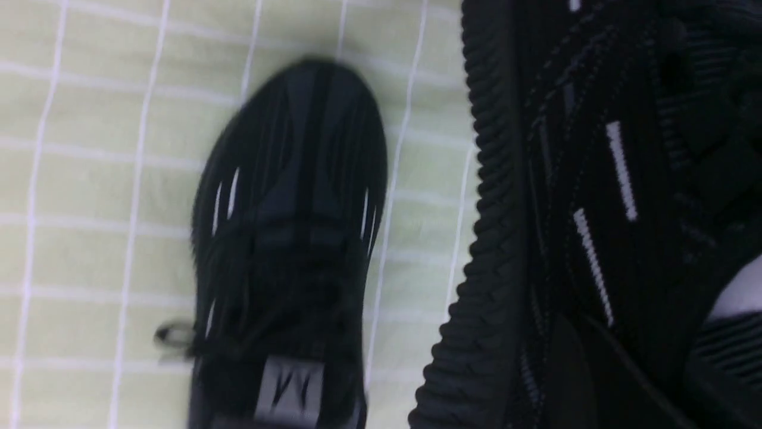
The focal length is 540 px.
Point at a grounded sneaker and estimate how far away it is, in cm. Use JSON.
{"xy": [291, 238], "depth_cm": 25.6}
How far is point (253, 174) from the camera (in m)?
0.267
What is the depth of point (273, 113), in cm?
27.5
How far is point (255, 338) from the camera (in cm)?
23.0
